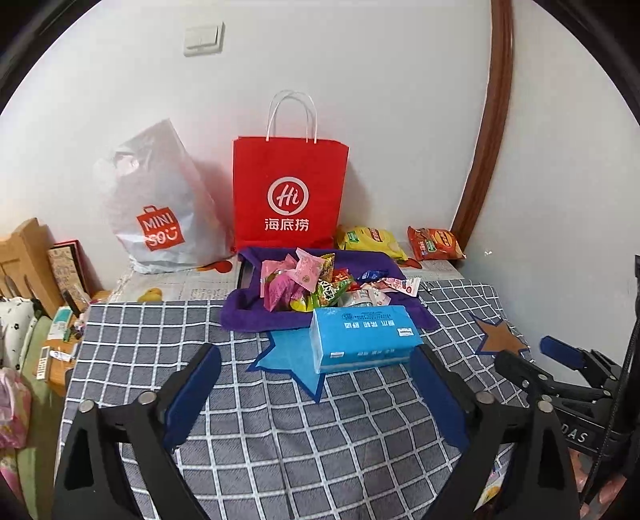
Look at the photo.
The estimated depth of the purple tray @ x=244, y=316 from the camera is 0.369 m.
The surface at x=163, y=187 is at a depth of 0.360 m.
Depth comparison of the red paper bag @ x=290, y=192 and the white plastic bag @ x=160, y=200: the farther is the red paper bag.
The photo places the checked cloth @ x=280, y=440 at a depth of 0.245 m.
